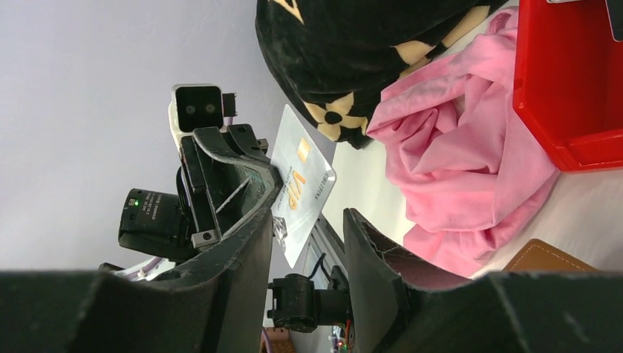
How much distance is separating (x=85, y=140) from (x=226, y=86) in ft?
1.041

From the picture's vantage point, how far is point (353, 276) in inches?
4.35

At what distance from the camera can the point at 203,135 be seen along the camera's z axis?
26.1cm

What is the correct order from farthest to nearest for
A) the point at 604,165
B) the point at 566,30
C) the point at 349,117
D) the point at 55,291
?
the point at 349,117
the point at 566,30
the point at 604,165
the point at 55,291

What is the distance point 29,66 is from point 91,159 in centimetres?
20.2

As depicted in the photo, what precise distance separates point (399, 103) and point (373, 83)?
0.106m

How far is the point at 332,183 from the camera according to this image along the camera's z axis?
0.462 feet

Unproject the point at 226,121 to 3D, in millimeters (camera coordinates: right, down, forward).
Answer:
(-83, -54, 314)

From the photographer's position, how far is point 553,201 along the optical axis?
0.265 m

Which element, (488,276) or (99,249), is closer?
(488,276)

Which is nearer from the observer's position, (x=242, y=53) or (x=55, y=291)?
(x=55, y=291)

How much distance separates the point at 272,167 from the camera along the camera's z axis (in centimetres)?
18.8

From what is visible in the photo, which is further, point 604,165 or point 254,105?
point 254,105

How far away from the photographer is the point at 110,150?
691mm

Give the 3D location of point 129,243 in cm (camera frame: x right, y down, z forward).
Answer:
(-17.0, 6.3, 29.7)

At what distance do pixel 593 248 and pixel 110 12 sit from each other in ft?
2.646

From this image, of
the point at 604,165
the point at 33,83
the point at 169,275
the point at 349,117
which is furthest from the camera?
the point at 33,83

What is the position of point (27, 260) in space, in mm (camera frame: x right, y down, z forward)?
(-636, 188, 711)

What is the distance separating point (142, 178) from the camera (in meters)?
0.725

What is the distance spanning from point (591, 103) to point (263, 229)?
0.259 meters

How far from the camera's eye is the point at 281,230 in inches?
7.82

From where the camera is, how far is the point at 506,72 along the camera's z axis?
24.7 cm
